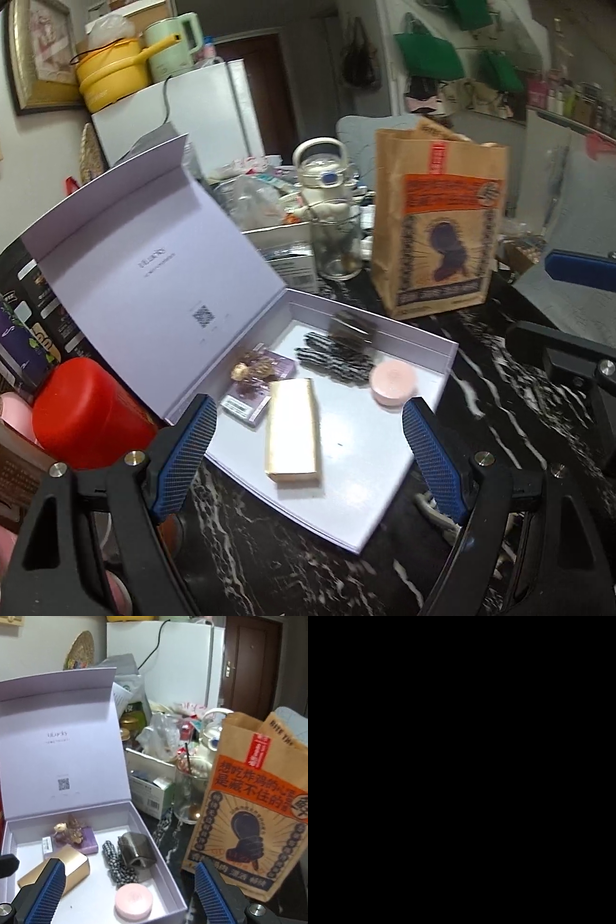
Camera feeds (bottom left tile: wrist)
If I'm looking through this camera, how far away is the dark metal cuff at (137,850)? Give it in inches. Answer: 12.2 inches.
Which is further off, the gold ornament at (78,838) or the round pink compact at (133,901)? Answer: The gold ornament.
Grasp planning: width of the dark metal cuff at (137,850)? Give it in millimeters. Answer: 45 millimeters.
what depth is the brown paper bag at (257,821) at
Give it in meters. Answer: 0.254 meters.
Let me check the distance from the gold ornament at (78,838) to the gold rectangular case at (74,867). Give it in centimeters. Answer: 6.4 centimeters.
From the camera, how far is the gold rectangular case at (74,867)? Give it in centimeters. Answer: 30.9 centimeters.
